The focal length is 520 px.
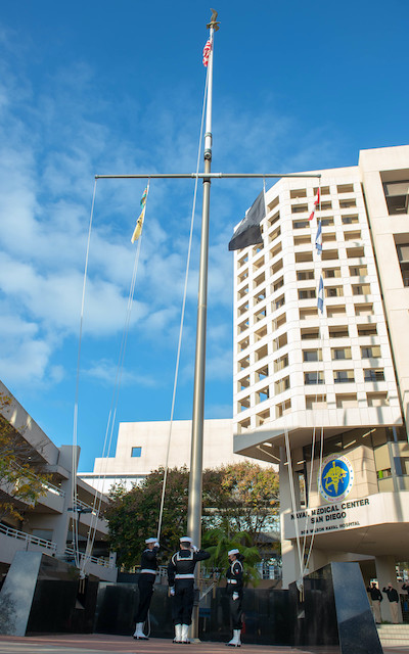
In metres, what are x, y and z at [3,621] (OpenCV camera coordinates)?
(-3.10, 4.55, 7.99)

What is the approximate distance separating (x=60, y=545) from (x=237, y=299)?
21060 mm

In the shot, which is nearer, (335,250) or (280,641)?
(280,641)

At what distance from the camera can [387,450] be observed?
2908 cm

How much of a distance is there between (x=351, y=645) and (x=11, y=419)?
78.7ft

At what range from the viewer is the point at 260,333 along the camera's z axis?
37.4 meters

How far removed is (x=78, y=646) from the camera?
6.23 meters

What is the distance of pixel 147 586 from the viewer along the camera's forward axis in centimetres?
925

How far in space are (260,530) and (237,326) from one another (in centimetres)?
1822

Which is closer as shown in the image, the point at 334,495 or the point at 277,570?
the point at 334,495

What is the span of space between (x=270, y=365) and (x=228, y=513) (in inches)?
556

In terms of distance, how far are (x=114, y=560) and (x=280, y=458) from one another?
743 inches

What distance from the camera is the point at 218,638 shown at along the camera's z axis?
12.6 meters

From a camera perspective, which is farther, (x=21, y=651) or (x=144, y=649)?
(x=144, y=649)

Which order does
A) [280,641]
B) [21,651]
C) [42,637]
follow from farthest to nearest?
[280,641]
[42,637]
[21,651]

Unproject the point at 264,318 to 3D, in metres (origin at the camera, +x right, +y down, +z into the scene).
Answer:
(4.22, -0.61, 36.53)

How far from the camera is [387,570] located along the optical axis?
1323 inches

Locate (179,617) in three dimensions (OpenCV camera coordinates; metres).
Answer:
(-0.41, 4.78, 8.52)

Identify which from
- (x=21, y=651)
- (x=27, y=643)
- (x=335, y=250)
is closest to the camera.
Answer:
(x=21, y=651)

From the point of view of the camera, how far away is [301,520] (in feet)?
101

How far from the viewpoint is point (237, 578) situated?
9414 mm

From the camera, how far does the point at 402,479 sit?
2789 centimetres

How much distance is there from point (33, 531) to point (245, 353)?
61.4ft
